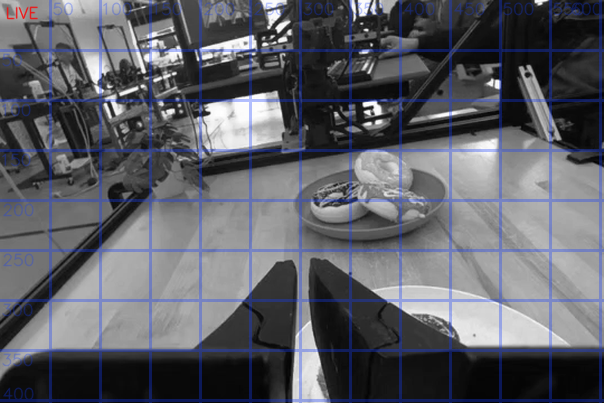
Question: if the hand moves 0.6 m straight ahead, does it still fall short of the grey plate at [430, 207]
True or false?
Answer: False

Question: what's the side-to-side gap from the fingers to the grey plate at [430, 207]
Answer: Right 0.193 m

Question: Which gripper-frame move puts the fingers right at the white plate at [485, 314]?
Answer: Right 0.162 m, down 0.121 m, forward 0.139 m

